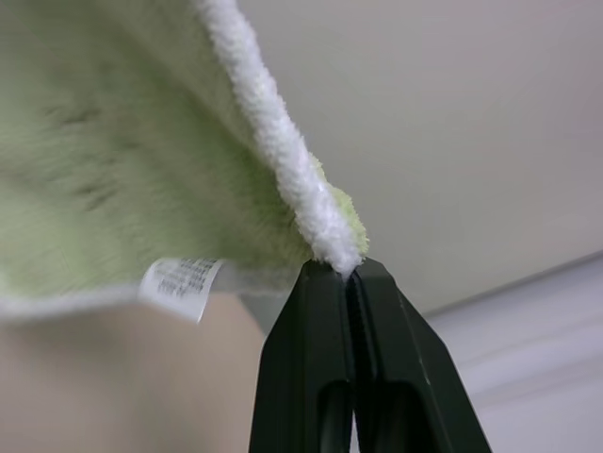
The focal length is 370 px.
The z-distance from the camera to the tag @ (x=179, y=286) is 0.11 m.
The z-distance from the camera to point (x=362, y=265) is 0.08 m.
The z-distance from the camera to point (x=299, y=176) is 0.08 m.
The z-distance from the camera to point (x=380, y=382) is 0.06 m.
